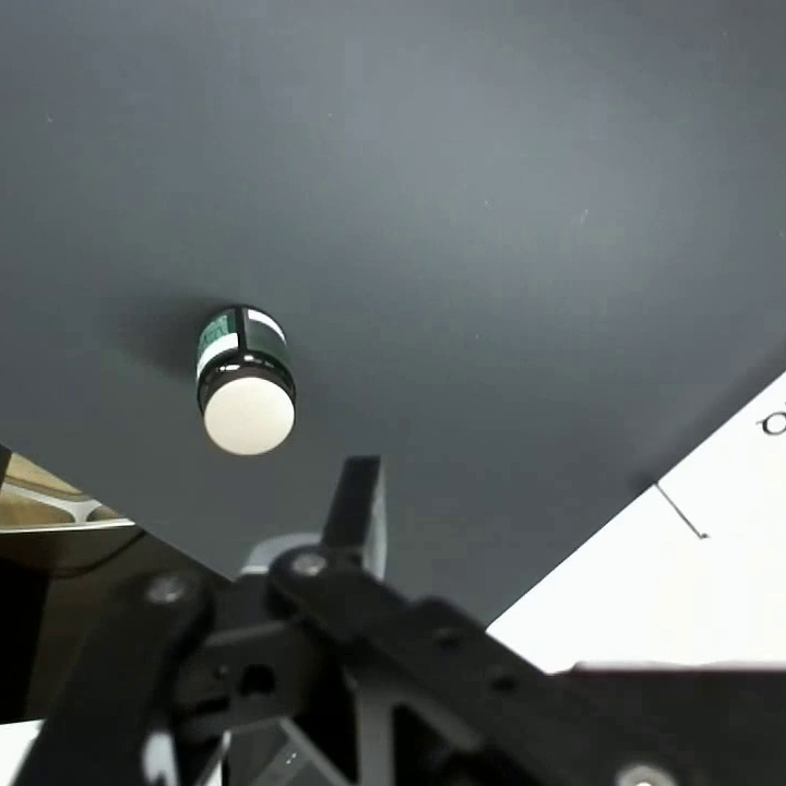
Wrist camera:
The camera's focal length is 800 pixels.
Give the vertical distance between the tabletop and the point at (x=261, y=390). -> ~11.6 cm
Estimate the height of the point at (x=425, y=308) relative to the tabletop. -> ~0.0 cm
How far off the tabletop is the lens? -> ~56.7 cm
